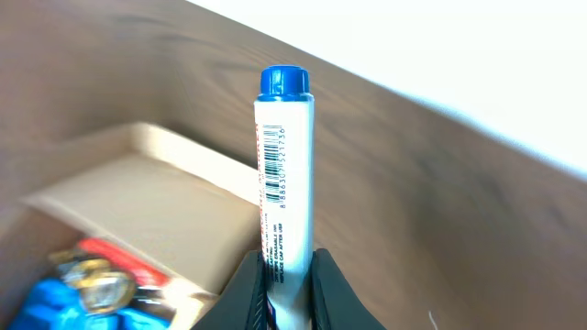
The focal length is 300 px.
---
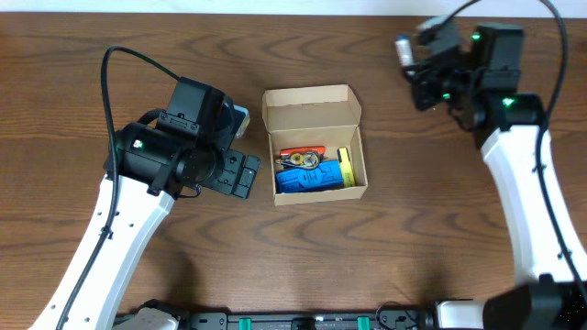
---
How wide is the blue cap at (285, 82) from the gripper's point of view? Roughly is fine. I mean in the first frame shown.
1 centimeter
